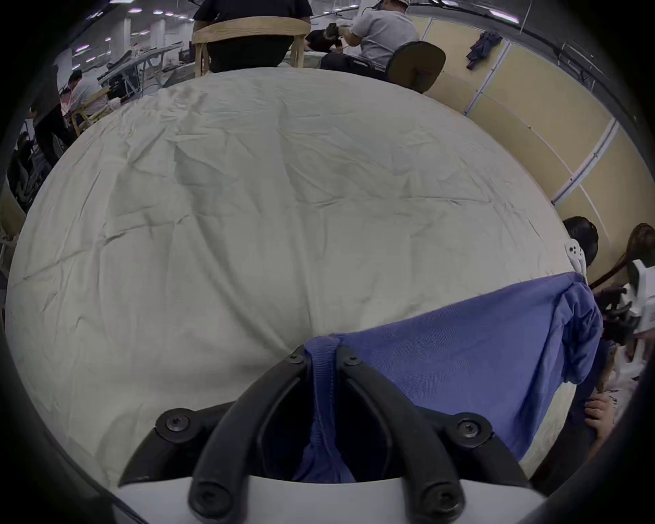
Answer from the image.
**Question:** Work out how much farther the spot at (349, 99) lies from the camera than the spot at (220, 369) does.
**Answer:** The gap is 8.0 inches.

**Question:** Tell me if the spot at (276, 96) is farther away than the spot at (299, 339). (Y/N)
**Answer:** Y

**Question:** Tell me the distance from the viewpoint to the spot at (195, 278).
**Answer:** Roughly 3.8 inches from the viewpoint.

**Question:** Estimate the camera's range to the spot at (205, 293).
**Answer:** Around 3.7 inches.

